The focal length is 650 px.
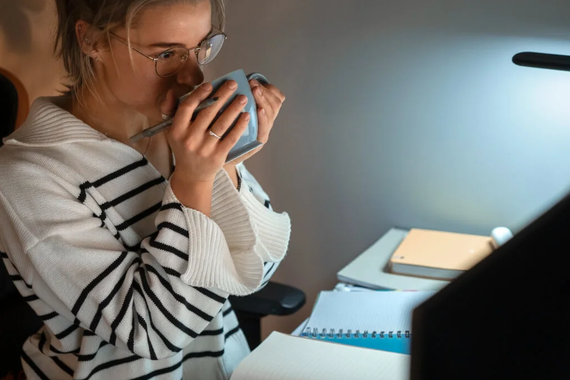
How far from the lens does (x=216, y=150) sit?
0.92 m

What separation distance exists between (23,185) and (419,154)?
90 cm

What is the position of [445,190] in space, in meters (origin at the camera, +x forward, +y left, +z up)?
(1.51, -0.37, 0.00)

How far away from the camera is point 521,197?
56.1 inches

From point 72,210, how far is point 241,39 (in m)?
0.86

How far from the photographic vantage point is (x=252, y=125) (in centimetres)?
100

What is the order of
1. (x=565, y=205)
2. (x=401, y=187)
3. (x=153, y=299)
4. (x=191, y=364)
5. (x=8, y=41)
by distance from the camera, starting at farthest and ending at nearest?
(x=8, y=41)
(x=401, y=187)
(x=191, y=364)
(x=153, y=299)
(x=565, y=205)

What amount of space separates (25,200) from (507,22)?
0.98 meters

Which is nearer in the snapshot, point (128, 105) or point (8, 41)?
point (128, 105)

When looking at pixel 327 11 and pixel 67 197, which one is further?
pixel 327 11

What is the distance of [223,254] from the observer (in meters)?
0.95

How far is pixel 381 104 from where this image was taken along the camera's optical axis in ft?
5.02

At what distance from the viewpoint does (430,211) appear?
1.54m

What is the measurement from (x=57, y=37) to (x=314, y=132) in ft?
2.38

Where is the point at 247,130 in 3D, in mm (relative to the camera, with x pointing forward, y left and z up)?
(992, 55, 89)

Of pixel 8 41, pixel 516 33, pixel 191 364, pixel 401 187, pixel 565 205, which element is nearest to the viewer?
pixel 565 205

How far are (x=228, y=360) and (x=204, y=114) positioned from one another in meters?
0.46

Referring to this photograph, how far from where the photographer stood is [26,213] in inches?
36.3

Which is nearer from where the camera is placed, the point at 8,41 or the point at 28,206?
the point at 28,206

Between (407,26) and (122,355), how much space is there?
915 mm

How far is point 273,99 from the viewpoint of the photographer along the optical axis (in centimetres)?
107

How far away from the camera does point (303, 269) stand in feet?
5.90

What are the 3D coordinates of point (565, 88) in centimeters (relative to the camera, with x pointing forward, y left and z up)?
(131, -58, 21)
